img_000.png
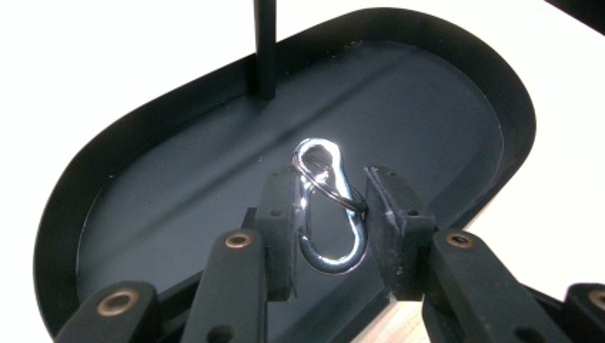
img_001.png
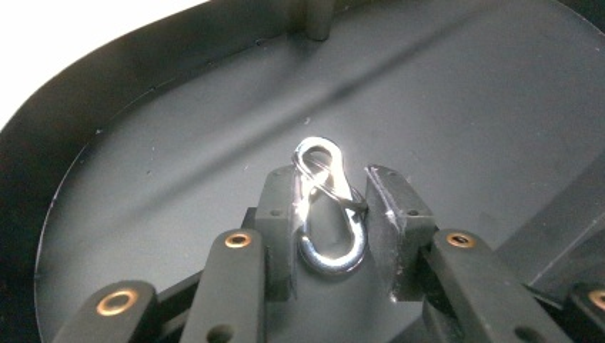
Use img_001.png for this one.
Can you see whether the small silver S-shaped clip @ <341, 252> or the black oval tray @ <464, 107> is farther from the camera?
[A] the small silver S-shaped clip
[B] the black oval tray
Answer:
[B] the black oval tray
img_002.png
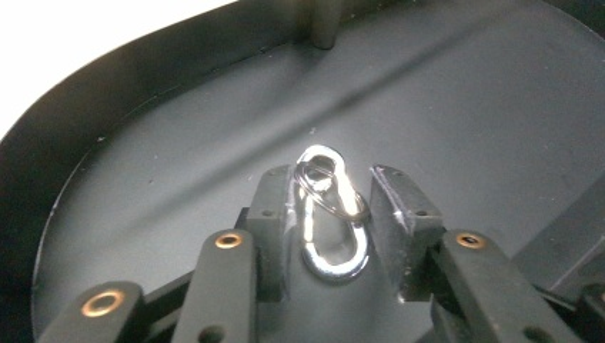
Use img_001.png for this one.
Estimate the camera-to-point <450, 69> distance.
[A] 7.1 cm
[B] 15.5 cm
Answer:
[B] 15.5 cm
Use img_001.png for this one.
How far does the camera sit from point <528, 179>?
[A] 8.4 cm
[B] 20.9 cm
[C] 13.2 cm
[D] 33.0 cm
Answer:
[C] 13.2 cm
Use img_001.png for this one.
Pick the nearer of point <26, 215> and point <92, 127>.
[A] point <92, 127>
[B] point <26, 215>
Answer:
[B] point <26, 215>
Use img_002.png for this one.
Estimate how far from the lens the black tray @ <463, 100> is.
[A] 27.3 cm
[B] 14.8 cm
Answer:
[B] 14.8 cm
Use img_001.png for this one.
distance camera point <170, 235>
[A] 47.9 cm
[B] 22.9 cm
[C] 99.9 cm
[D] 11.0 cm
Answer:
[D] 11.0 cm
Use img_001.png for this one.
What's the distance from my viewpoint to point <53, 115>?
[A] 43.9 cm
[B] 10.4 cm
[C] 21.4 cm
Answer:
[B] 10.4 cm
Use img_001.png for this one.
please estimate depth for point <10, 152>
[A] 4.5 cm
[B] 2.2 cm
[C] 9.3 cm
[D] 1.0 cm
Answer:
[C] 9.3 cm
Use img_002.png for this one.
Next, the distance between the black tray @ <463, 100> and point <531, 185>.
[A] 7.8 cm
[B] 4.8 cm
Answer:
[B] 4.8 cm
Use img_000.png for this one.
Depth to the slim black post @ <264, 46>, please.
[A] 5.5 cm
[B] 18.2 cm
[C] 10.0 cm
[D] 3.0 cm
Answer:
[B] 18.2 cm
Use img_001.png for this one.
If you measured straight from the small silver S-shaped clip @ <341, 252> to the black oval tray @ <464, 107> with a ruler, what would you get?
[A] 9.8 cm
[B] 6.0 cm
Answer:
[A] 9.8 cm
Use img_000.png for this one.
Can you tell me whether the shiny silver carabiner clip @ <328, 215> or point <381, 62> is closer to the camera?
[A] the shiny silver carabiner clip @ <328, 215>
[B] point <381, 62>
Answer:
[A] the shiny silver carabiner clip @ <328, 215>
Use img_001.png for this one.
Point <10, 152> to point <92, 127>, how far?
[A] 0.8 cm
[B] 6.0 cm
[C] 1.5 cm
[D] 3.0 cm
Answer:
[D] 3.0 cm
